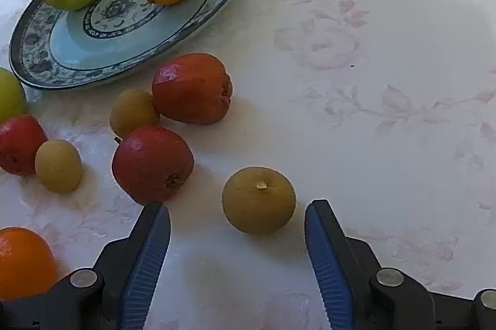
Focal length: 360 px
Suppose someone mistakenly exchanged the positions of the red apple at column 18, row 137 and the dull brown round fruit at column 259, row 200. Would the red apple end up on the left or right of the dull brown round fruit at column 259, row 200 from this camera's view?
right
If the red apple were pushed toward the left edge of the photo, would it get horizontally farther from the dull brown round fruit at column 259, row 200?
yes
